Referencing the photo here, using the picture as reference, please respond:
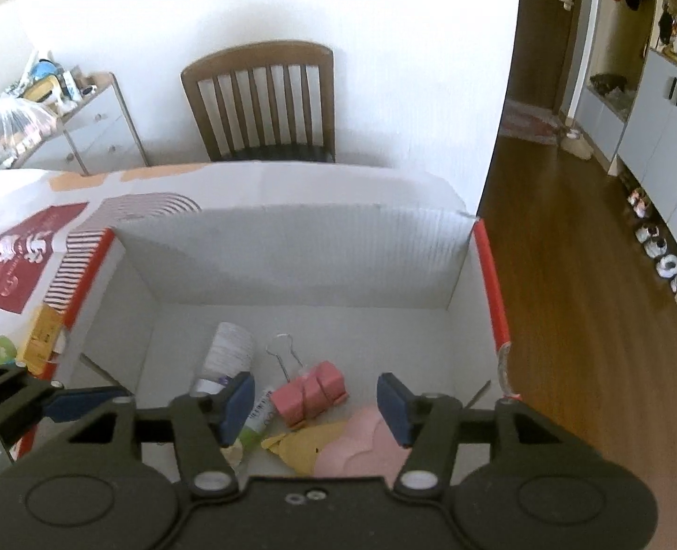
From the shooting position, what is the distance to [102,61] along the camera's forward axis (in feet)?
2.794

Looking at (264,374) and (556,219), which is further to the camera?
(556,219)

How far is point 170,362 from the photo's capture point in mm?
274

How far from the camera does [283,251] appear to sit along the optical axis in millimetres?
257

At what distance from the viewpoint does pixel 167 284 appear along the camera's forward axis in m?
0.288

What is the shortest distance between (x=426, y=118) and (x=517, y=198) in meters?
0.851

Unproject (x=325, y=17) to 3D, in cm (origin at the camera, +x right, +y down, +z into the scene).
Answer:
(-2.2, -72.8, 78.7)

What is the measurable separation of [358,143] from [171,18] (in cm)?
75.7

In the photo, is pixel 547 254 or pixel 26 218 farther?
pixel 547 254

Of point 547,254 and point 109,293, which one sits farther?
point 547,254

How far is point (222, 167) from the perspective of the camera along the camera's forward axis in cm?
45.8

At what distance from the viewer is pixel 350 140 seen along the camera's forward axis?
1.113 m

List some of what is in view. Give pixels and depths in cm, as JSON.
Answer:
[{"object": "wooden chair", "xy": [264, 101], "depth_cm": 99.9}, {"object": "pink binder clip", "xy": [311, 392], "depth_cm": 22.9}, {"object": "box", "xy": [306, 255], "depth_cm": 26.1}]

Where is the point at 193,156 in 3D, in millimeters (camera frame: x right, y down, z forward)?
(-540, -459, 1192)

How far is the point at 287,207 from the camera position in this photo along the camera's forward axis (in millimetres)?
228

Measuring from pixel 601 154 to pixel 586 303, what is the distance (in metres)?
1.379

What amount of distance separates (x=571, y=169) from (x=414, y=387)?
2.236m

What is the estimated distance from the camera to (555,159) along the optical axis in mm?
1852
